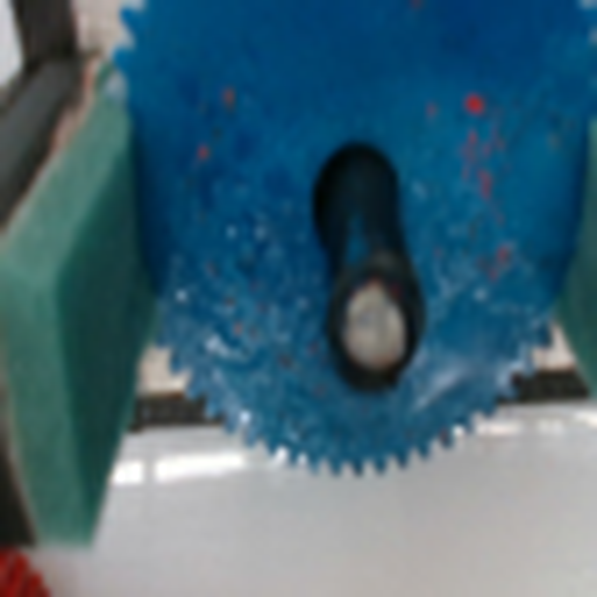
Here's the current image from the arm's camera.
How far into the scene is the surface at (344, 515), counting from the camera, in cm? Digits only. Answer: 37.4
If you measured from the camera, would the surface at (316, 508) or the surface at (287, 53) be closer? Answer: surface at (287, 53)
What distance is the surface at (515, 202) from the camera at, in cm? Digits only. Answer: 9.3
How far away from the viewer does the surface at (529, 465) sit, in cm? Digits only. Answer: 36.8
Depth to the surface at (472, 209), please. [cm] Digits only. Answer: 9.4
Depth to the surface at (522, 174), please. [cm] Digits only. Answer: 9.1
